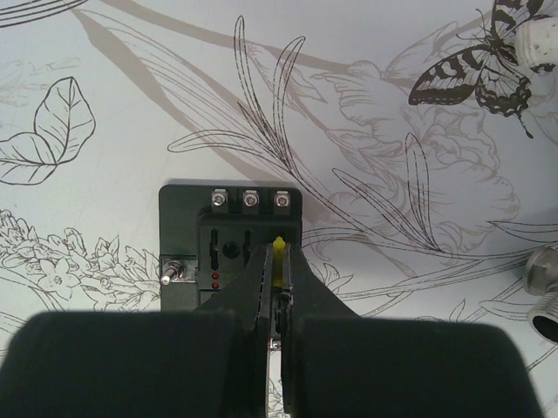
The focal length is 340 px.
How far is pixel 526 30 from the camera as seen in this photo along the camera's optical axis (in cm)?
15.2

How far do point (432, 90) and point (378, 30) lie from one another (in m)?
0.039

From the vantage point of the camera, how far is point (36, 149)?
0.168m

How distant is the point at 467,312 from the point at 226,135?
0.522ft

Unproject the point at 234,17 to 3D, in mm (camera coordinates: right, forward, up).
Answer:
(-23, 162, 92)

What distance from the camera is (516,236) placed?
0.180m

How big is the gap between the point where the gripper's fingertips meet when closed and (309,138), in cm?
6.1

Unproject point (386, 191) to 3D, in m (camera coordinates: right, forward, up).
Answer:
(0.054, 0.175, 0.010)

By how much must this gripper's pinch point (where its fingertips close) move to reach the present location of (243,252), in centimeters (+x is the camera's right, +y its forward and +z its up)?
(-1.2, 1.2, -0.2)

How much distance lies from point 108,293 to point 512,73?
0.767 feet

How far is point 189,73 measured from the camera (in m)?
0.165

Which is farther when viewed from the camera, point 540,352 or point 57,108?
point 540,352

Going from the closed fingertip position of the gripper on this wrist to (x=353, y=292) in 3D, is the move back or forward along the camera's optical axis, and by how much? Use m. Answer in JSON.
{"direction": "forward", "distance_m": 0.033}

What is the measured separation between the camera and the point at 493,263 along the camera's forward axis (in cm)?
18.1

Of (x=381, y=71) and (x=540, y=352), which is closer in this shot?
(x=381, y=71)

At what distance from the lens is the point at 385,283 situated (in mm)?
181

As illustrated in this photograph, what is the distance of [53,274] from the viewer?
0.580 feet

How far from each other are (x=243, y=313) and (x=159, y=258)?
110mm

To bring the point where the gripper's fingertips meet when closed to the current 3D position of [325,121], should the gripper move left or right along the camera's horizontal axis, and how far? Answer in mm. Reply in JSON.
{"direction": "right", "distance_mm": 27}

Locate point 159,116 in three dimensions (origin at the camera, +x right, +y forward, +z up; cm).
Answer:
(-6.0, 16.7, 4.6)

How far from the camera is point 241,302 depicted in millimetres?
83

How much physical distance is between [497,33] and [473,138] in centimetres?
5.1

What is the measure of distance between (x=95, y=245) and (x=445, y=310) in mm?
188

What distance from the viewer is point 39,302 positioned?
178mm
